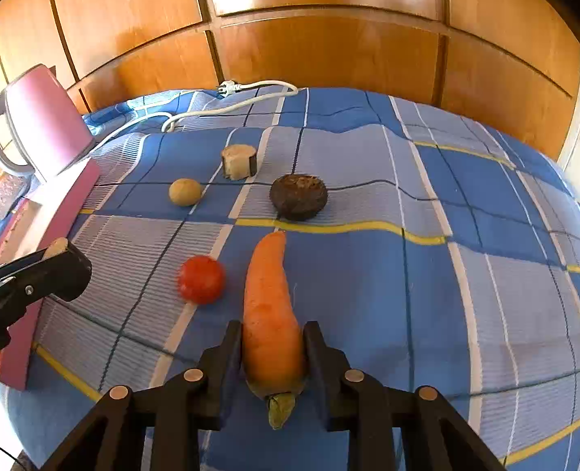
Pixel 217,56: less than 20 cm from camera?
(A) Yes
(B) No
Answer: B
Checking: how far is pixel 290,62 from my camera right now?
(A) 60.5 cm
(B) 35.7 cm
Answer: B
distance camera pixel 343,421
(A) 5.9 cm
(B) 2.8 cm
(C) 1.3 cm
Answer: A
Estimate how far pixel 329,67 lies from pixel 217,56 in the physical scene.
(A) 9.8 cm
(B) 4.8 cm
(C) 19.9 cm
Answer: C
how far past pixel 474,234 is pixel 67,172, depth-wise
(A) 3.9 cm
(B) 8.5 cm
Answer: B
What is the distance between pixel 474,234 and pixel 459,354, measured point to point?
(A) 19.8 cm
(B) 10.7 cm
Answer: B
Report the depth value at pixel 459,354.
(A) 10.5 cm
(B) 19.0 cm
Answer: A
